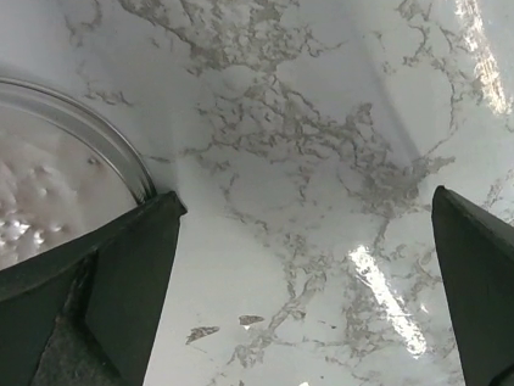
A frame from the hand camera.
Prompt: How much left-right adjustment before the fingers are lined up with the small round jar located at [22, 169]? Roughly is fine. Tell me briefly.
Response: That's 77 mm to the left.

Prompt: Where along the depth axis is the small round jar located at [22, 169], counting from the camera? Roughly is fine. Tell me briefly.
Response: Roughly 130 mm from the viewpoint.

